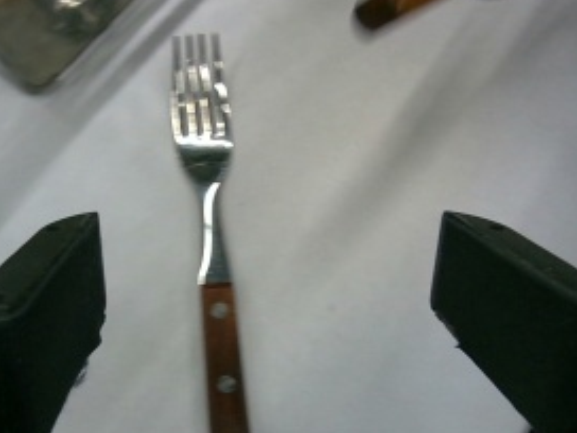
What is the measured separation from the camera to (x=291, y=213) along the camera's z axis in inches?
7.81

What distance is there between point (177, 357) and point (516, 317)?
0.130 metres

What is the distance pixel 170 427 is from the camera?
16.9 centimetres

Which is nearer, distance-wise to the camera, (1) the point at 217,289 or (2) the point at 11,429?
(2) the point at 11,429

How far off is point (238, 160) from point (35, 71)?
92 mm

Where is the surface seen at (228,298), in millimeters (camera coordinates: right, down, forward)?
(-24, 31, 177)

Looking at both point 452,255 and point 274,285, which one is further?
point 274,285

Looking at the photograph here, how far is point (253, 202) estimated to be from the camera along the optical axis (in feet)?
0.645

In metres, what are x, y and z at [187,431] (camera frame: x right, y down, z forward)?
(-0.038, 0.081, 0.170)

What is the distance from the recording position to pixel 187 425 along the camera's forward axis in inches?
6.71

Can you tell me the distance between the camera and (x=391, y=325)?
0.636 ft

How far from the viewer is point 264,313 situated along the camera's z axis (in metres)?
0.186

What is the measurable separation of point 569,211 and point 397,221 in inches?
3.14

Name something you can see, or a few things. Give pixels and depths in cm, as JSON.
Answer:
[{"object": "fork", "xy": [208, 215], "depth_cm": 19.1}]

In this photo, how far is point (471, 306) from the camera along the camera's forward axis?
0.301 feet

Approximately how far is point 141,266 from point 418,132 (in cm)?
13.7

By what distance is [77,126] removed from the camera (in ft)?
0.627

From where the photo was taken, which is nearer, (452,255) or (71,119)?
(452,255)
